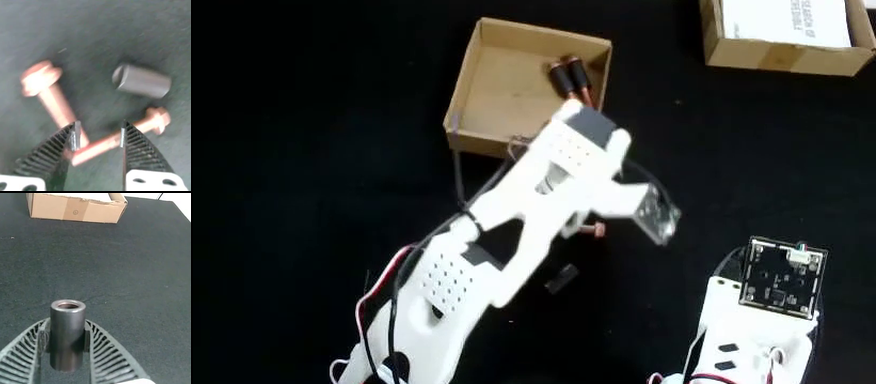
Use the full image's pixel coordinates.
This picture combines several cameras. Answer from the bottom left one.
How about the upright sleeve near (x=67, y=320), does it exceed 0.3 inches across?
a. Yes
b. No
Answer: a
